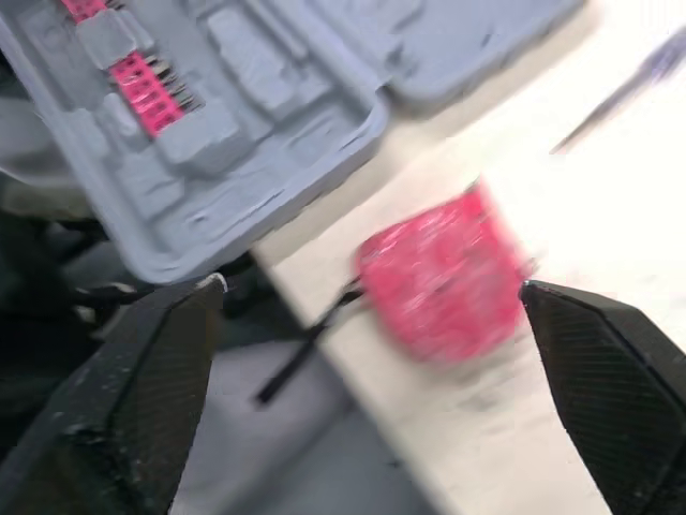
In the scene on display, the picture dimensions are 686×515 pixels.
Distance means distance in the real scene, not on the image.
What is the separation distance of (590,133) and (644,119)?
0.95 inches

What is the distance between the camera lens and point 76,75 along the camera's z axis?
0.627 feet

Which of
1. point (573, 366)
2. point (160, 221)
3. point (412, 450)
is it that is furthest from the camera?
point (160, 221)

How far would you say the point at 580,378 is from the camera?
0.08 m

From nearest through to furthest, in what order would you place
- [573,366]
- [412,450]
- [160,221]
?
[573,366], [412,450], [160,221]

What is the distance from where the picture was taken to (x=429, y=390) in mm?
151

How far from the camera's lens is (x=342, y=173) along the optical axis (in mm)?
172

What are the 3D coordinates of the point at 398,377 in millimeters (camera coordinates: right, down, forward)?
(20, 42, 154)

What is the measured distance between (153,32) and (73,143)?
0.07m

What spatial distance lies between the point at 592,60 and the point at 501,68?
4.1cm

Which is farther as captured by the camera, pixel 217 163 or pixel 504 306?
pixel 217 163

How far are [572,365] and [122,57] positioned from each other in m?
0.21

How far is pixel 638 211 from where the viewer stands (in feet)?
0.54

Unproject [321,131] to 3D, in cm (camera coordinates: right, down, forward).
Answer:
(-1.0, -5.7, 18.3)

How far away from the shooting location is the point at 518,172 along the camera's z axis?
174 mm

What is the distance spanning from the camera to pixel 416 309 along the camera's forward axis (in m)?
0.15

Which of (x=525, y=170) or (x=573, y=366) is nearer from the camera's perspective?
(x=573, y=366)

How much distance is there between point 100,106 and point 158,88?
29 millimetres

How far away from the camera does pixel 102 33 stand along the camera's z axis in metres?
0.19

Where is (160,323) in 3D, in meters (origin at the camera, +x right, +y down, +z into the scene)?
(-0.030, 0.010, 0.069)

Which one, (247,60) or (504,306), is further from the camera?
(247,60)

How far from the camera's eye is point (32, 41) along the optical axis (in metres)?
0.20

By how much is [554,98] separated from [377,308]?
0.12 meters
